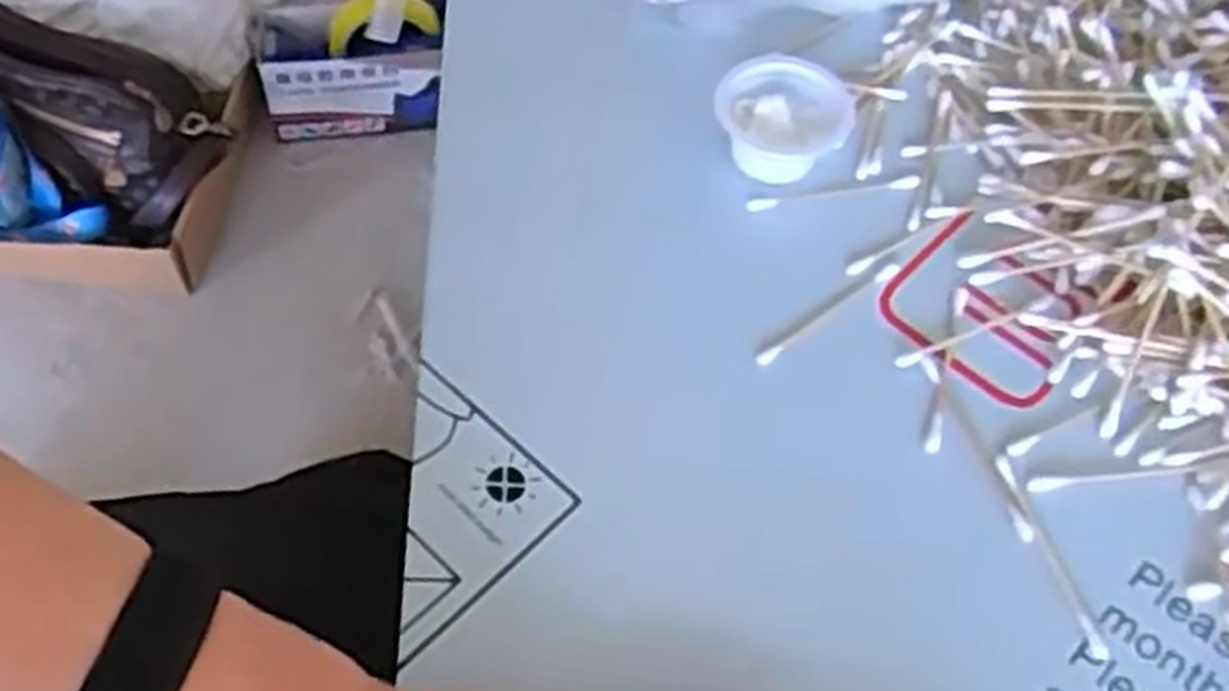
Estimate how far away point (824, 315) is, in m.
0.440
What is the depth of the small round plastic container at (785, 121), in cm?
47.6
